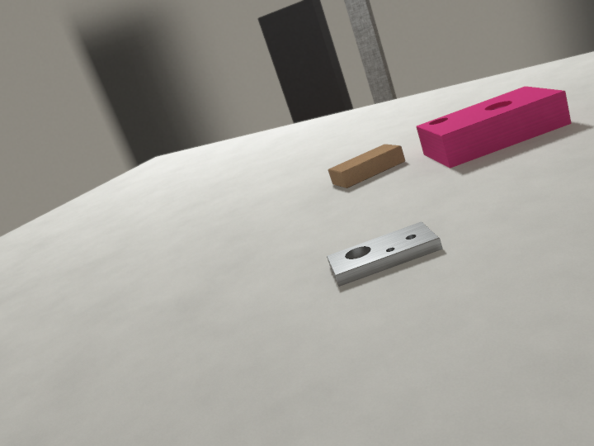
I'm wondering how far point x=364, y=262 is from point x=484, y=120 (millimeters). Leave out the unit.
216
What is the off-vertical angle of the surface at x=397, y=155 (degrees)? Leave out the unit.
0
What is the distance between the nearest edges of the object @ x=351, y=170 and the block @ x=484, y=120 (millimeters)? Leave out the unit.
20
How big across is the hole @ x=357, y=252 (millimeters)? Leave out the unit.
18
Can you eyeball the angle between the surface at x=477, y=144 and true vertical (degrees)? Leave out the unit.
0
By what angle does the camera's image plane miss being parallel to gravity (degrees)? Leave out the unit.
18
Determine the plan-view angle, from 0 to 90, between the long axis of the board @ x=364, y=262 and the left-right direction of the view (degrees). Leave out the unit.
6
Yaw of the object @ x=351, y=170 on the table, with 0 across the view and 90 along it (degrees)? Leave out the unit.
23
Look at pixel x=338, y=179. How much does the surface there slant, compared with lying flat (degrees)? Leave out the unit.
90
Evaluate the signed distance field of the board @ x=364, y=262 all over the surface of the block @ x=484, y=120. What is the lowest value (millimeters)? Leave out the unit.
132
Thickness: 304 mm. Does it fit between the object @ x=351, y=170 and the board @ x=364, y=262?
No
